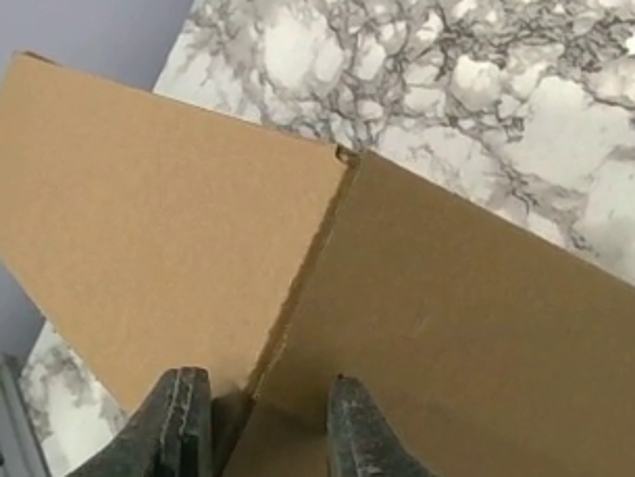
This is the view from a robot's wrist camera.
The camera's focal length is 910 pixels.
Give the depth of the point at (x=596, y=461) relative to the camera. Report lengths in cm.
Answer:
About 18.7 cm.
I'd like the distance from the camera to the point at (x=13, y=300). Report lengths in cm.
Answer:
About 81.2 cm.
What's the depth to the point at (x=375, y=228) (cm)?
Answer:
About 14.9 cm.
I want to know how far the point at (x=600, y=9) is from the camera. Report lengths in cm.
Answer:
About 35.7 cm.
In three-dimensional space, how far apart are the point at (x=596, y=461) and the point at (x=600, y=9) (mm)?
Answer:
About 224 mm.
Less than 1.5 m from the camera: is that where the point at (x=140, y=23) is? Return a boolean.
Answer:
True
